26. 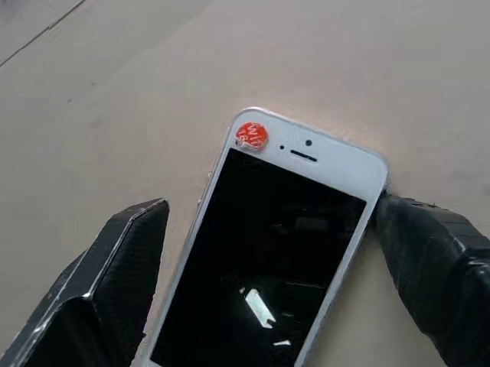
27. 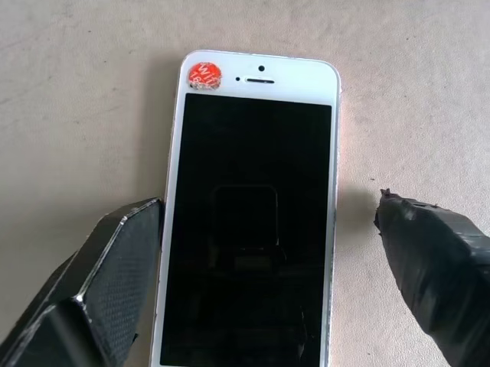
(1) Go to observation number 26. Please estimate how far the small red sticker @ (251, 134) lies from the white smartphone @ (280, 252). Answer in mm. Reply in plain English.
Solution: About 43 mm apart.
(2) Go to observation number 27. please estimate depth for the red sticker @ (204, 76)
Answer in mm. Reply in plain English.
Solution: The depth is 105 mm.
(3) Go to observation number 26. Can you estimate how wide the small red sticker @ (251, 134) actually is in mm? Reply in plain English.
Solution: Somewhere near 12 mm.
